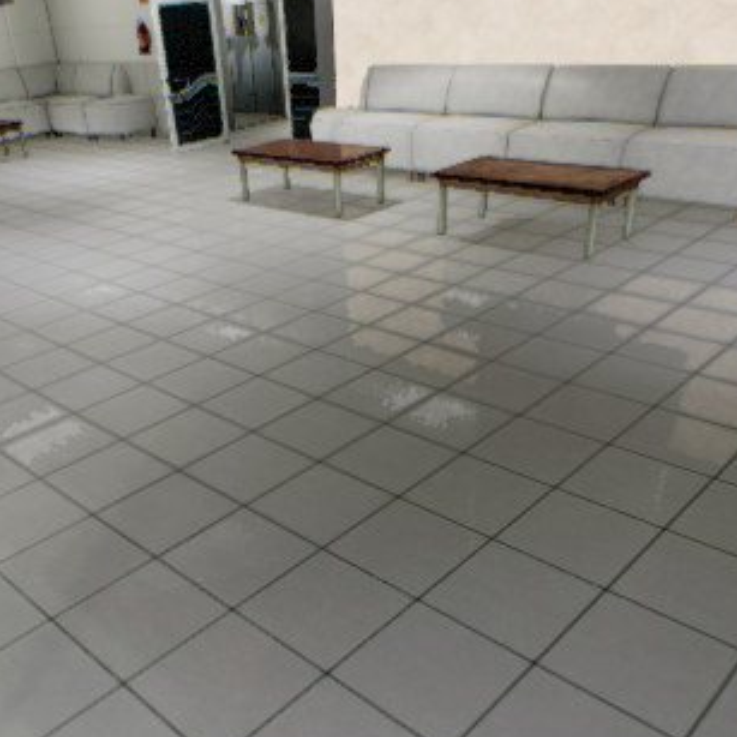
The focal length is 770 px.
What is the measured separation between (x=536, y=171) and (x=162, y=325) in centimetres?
345

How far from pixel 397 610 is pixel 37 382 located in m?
3.08

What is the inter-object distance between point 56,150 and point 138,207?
517 cm

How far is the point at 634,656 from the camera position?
257 cm

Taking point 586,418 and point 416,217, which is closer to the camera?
point 586,418

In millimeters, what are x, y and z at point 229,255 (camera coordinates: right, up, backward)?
(-1284, 970, -7114)

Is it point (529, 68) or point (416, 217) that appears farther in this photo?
point (529, 68)

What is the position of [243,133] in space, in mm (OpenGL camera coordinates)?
(-2153, 3808, -13538)

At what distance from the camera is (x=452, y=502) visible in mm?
3436

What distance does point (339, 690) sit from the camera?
2.43 meters

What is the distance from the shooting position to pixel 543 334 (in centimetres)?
516

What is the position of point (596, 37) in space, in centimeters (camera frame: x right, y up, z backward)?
(220, 317, -850)

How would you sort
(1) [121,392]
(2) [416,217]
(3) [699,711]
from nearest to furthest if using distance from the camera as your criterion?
(3) [699,711], (1) [121,392], (2) [416,217]

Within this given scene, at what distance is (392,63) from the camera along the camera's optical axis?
10156 mm

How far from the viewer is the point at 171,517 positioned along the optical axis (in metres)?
3.38

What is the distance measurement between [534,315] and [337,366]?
149 centimetres

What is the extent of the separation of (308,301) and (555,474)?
2828 mm

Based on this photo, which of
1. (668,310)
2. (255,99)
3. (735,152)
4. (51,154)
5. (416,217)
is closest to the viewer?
(668,310)

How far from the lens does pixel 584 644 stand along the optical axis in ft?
8.61

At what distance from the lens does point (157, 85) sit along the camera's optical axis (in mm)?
13349

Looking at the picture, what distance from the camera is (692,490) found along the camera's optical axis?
3.48m

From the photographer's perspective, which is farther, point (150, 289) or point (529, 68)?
point (529, 68)

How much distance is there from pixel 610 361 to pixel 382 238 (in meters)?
3.12
